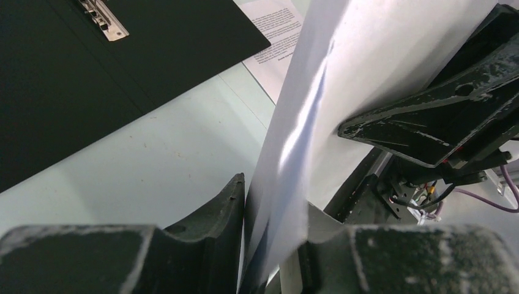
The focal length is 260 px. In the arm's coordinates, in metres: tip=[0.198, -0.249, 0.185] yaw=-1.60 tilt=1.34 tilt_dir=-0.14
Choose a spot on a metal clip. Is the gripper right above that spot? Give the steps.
Metal clip: pixel (103, 18)
Spot straight below the gripper: (191, 225)
Gap right in the picture ~ -0.143 m
Gap up in the picture ~ 0.247 m
Picture right, in the arm's axes = (cos(yaw), sin(yaw)) = (cos(-1.60), sin(-1.60)) = (-0.029, -1.000)
Picture up, in the arm's axes = (-sin(yaw), cos(yaw)) = (1.000, -0.029)
Move = gap right * picture right + gap up * picture up = -0.143 * (-0.029, -1.000) + 0.247 * (1.000, -0.029) = (0.251, 0.136) m
Goal = tip + move = (0.198, -0.249) + (0.251, 0.136) = (0.449, -0.113) m
Distance to move = sqrt(0.251**2 + 0.136**2) = 0.285 m
Lined up (within 0.02 m)? 0.285 >= 0.02, so no
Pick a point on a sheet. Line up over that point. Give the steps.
Sheet: pixel (276, 18)
Spot straight below the gripper: (191, 225)
Gap right in the picture ~ 0.115 m
Gap up in the picture ~ 0.387 m
Picture right, in the arm's axes = (cos(yaw), sin(yaw)) = (cos(-1.60), sin(-1.60)) = (-0.029, -1.000)
Picture up, in the arm's axes = (-sin(yaw), cos(yaw)) = (1.000, -0.029)
Move = gap right * picture right + gap up * picture up = 0.115 * (-0.029, -1.000) + 0.387 * (1.000, -0.029) = (0.384, -0.126) m
Goal = tip + move = (0.198, -0.249) + (0.384, -0.126) = (0.582, -0.375) m
Distance to move = sqrt(0.384**2 + (-0.126)**2) = 0.404 m
Lined up to begin with (within 0.02 m)? 0.404 >= 0.02, so no
